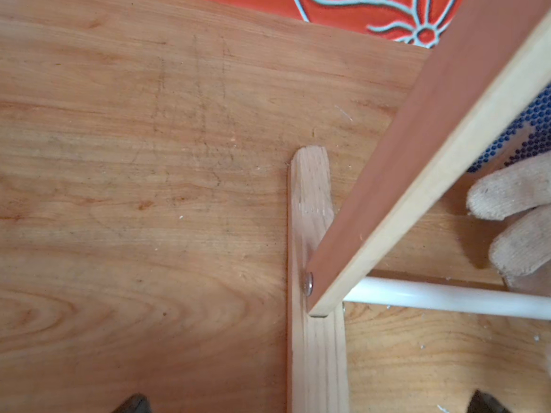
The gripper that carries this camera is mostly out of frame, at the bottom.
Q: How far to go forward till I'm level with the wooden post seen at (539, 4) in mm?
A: About 5 millimeters.
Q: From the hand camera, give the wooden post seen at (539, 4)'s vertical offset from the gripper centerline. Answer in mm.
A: Should be 96 millimeters up.
